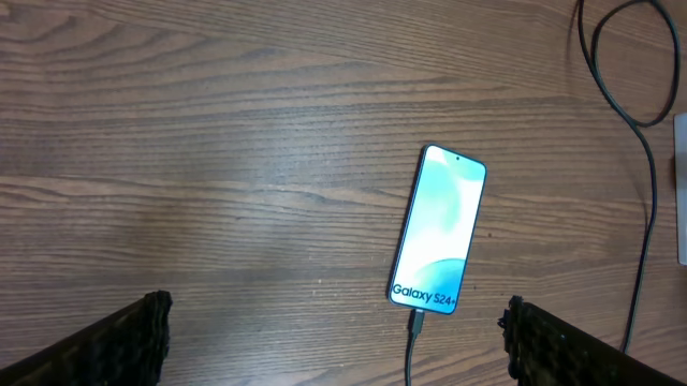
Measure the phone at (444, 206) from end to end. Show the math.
Physical size ≈ 15.5 cm
Opposite edges: (420, 307), (457, 153)
Size in pixels = √((457 - 420)² + (307 - 153)²) = 158 px
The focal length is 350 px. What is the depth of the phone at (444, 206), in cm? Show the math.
Distance = focal length × physical size / size in pixels = 350 × 15.5 / 158 = 34.3 cm
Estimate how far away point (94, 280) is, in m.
0.257
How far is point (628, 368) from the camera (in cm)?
6.2
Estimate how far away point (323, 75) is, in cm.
31.7
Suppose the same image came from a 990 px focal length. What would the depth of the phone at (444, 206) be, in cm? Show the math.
Distance = focal length × physical size / size in pixels = 990 × 15.5 / 158 = 97.1 cm
